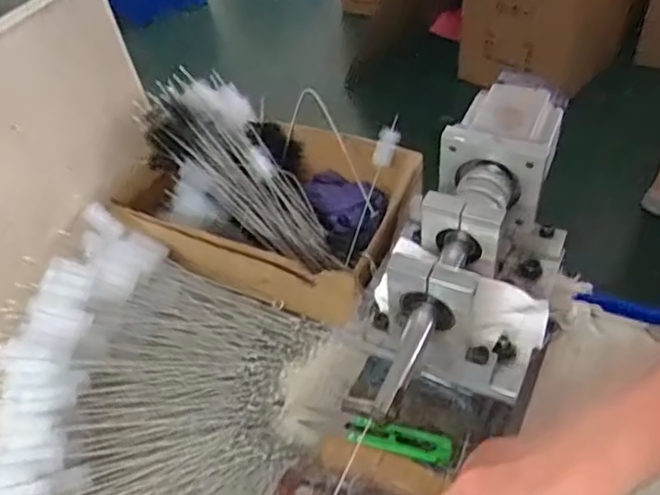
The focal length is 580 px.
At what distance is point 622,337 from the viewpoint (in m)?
0.531

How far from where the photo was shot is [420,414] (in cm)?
46.2

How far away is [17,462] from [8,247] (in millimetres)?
194

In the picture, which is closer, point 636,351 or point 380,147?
point 636,351

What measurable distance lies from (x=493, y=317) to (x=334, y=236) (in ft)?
0.716

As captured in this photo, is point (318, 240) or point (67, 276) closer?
point (67, 276)

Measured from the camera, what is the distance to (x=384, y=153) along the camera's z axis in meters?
0.622

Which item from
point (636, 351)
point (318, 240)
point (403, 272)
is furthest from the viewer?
point (318, 240)

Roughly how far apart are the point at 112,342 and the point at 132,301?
0.041 metres

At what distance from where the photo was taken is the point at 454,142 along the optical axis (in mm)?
476

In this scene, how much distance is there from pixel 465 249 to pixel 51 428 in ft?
1.150

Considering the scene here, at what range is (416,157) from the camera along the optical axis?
60.0 centimetres

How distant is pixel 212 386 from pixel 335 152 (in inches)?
11.66

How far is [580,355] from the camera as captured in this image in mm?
523

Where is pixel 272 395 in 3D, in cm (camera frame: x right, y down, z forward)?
(-5.2, 13.5, 53.2)

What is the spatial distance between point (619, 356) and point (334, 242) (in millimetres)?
292

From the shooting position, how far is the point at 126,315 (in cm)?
53.9

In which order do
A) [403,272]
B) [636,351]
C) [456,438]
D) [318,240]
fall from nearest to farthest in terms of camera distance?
[403,272] < [456,438] < [636,351] < [318,240]

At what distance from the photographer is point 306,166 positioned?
2.284 feet

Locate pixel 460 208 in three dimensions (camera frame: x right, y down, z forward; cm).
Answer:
(9.7, -2.9, 42.7)

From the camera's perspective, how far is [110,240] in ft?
1.831

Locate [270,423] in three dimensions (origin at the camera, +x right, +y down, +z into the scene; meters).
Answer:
(-0.051, 0.153, 0.508)

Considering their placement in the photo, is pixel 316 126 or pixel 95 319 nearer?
pixel 95 319
